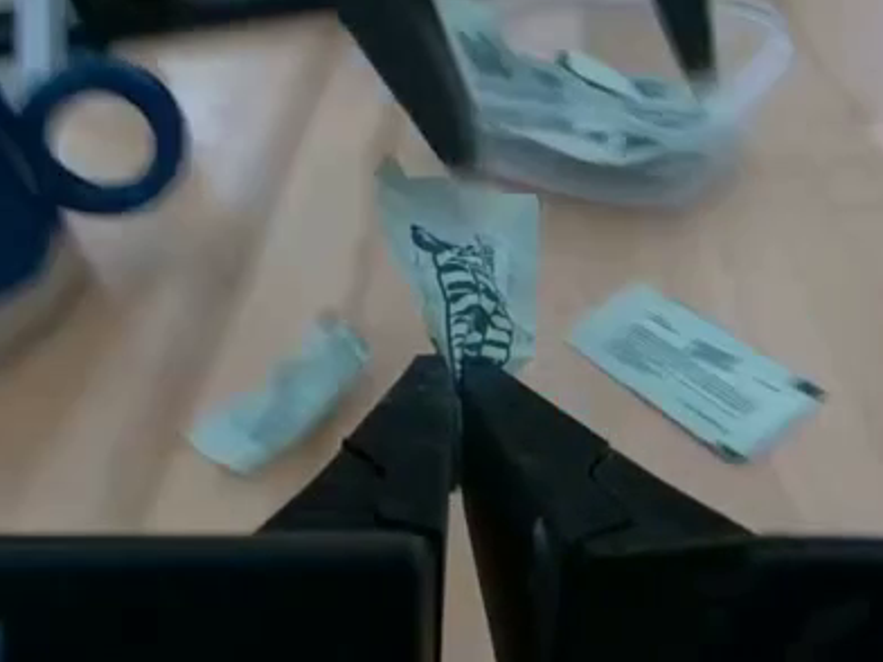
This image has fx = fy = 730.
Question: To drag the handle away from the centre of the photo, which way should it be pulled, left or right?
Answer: left

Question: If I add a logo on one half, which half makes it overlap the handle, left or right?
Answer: left

